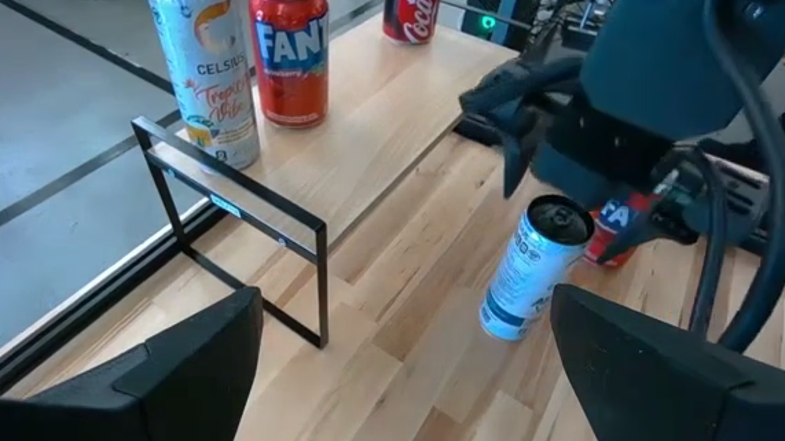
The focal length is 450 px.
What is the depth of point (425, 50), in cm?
54.3
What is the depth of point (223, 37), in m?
0.295
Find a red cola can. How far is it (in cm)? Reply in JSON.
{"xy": [613, 219], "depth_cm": 47.1}
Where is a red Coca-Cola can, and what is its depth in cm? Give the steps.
Pixel: (399, 15)
Edges: (384, 12), (437, 12)
Span in pixels = 437 - 384 = 53 px
Real span ≈ 6.3 cm
Distance = focal length * real span / span in pixels = 450 * 6.3 / 53 = 53.5 cm
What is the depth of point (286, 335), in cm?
44.6
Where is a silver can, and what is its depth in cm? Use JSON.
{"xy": [554, 227], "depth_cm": 35.2}
